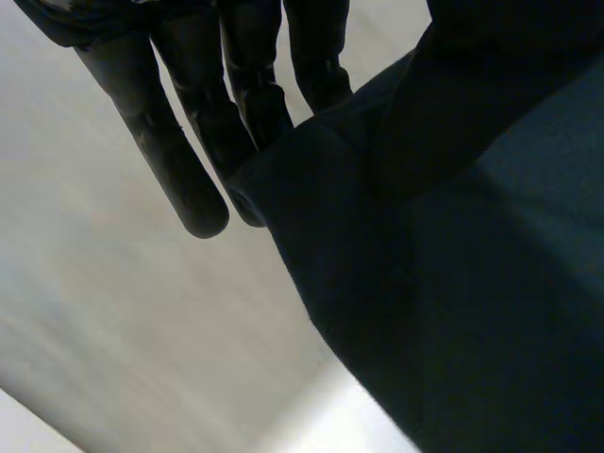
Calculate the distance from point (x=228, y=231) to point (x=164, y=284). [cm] Approximately 12.3 cm.
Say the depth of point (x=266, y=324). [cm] 58.4 cm.
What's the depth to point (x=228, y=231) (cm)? Close to 57.1 cm.
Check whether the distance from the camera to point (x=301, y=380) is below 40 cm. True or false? False
